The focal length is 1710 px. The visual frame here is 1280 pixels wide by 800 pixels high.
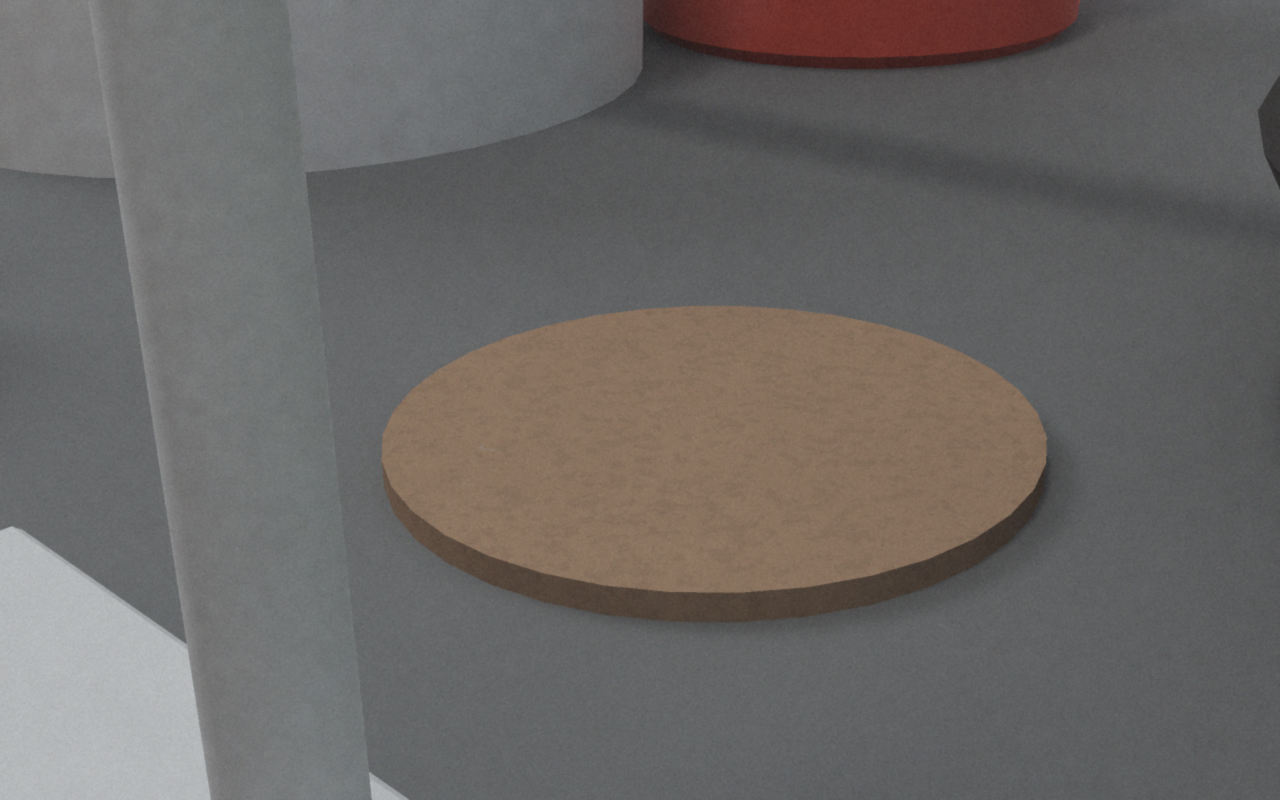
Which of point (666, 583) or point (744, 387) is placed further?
point (744, 387)

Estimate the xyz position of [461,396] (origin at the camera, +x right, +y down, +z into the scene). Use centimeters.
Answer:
(-2.6, -0.1, 25.0)

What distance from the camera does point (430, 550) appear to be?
0.708 feet

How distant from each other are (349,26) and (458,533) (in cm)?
18.1

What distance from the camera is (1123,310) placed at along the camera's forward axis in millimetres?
286

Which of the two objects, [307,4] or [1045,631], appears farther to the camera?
[307,4]

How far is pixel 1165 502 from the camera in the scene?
22.3 cm

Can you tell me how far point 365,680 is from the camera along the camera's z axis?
7.46 inches

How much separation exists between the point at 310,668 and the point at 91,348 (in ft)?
0.561

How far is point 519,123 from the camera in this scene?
15.42 inches

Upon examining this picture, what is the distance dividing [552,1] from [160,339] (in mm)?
288

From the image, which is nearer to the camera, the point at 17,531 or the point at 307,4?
the point at 17,531

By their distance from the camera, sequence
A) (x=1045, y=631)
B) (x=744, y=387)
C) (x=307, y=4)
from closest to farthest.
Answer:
1. (x=1045, y=631)
2. (x=744, y=387)
3. (x=307, y=4)

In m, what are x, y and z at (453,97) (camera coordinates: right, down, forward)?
(-0.041, -0.067, 0.377)

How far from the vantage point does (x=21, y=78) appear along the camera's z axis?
36.5cm

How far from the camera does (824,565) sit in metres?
0.202

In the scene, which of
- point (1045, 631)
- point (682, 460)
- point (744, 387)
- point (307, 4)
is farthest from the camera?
point (307, 4)

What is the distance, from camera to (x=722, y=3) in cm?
44.9

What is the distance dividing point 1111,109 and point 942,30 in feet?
0.183

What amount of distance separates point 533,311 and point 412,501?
0.255 ft

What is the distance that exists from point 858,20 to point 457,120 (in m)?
0.117

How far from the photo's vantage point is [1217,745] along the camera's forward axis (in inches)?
6.89

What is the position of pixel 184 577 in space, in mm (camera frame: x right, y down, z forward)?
(-33, 13, 123)
